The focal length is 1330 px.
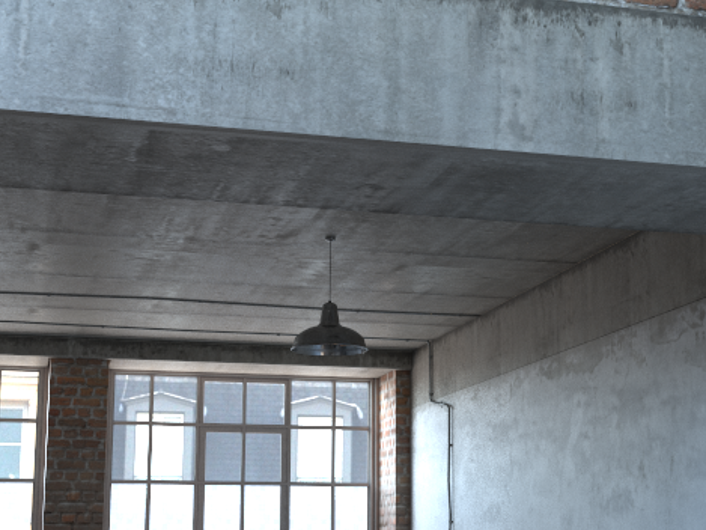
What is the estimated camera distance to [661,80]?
219 inches

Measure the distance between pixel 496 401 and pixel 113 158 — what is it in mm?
6234

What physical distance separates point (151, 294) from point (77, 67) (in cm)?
594

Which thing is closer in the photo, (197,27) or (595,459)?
(197,27)

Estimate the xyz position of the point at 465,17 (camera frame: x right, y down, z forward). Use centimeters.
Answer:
(46, -100, 541)

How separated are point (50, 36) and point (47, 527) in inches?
335

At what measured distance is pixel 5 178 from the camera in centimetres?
580

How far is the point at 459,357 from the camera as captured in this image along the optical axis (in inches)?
479

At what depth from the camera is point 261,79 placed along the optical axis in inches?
203

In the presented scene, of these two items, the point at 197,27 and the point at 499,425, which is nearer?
the point at 197,27

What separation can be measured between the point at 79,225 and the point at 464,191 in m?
3.45

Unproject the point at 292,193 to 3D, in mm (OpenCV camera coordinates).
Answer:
(-267, -318, 5994)

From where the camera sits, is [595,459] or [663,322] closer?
[663,322]

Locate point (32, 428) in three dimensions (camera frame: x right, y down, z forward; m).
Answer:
(-3.23, 1.65, 13.55)

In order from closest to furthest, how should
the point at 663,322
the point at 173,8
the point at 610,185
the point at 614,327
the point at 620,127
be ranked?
1. the point at 173,8
2. the point at 620,127
3. the point at 610,185
4. the point at 663,322
5. the point at 614,327

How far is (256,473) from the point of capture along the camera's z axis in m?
14.0

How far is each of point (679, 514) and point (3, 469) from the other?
7.80 meters

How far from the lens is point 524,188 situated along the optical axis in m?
5.89

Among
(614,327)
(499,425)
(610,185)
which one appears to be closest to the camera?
(610,185)

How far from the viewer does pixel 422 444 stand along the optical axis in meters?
13.2

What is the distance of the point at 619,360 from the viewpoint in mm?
8778

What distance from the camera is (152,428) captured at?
45.4ft

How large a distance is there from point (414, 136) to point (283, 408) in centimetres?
921
